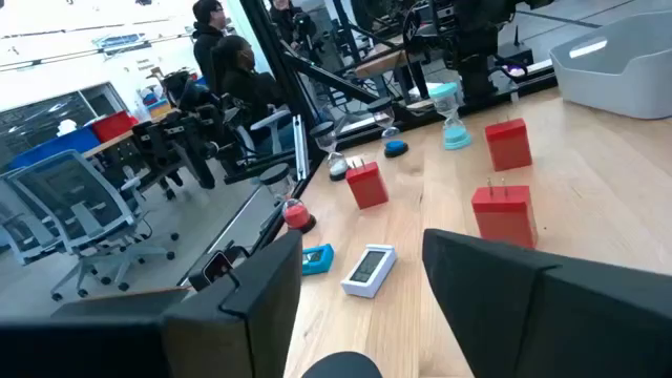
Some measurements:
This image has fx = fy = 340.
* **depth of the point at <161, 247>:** 117 inches.
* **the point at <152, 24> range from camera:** 176 inches.
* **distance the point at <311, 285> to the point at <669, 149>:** 16 inches.
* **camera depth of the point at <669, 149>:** 14 inches.
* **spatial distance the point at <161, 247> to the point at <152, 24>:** 126 inches.
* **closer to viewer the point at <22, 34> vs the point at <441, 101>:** The point at <441, 101>.
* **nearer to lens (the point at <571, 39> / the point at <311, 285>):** The point at <311, 285>.
